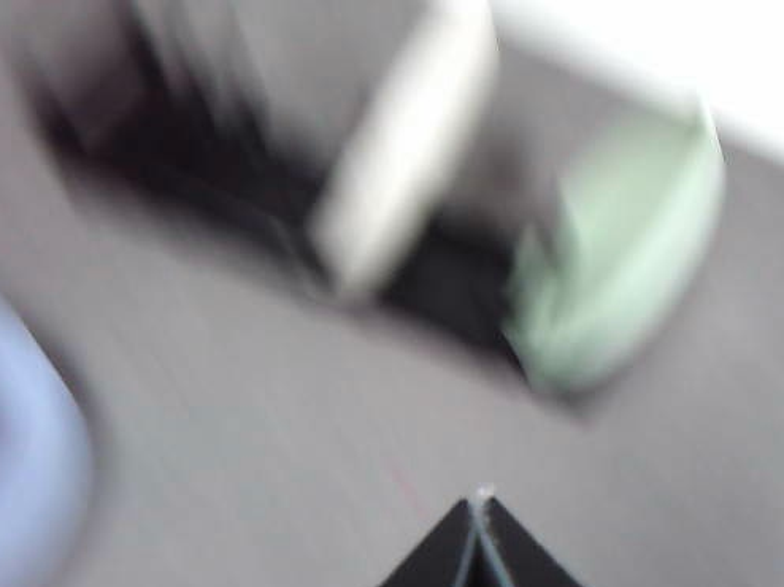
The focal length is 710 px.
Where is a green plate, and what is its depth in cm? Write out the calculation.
Pixel: (611, 256)
Endpoints: (528, 381), (705, 108)
Size in pixels = sqrt((705 - 528)**2 + (381 - 108)**2) = 325 px
True size ~ 21.9 cm
Depth = focal length * true size / size in pixels = 710 * 21.9 / 325 = 47.8 cm
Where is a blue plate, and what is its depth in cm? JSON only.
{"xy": [8, 478], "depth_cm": 41.2}
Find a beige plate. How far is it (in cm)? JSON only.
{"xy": [397, 143], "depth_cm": 38.6}
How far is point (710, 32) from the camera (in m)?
0.72
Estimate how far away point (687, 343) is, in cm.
61.9
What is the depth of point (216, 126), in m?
0.55
